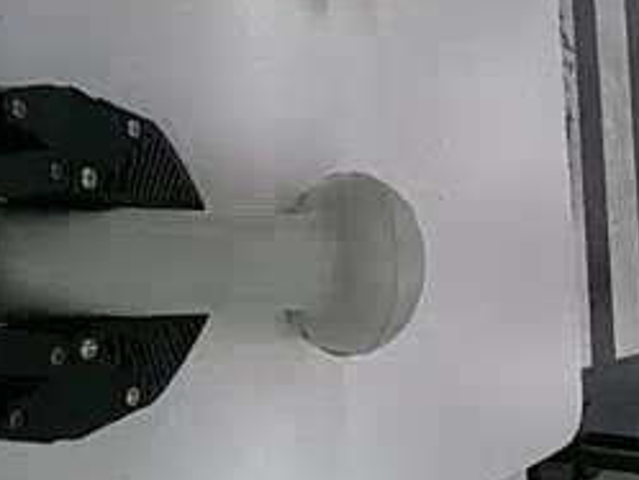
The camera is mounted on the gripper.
1. Tell me how much more distant the point at x=570, y=127 is than the point at x=488, y=175. (in cm) Round it. Number only.
210
2. Tell me the distance from the viewpoint to the point at x=432, y=247. (in cm) Round it. Number only.
32
3. Under 20 cm from the camera, the point at x=393, y=6? Write 1 for yes and 0 for no.
0
4. 10 cm: is the point at x=324, y=365 farther than that from the camera? Write 1 for yes and 0 for no.
1
5. Of the point at x=596, y=306 and the point at x=196, y=57, which sits deeper in the scene?
point at x=596, y=306
6. Please determine how far apart the point at x=393, y=6 and the point at x=432, y=247 are. (in cm) Round it. Number only.
14
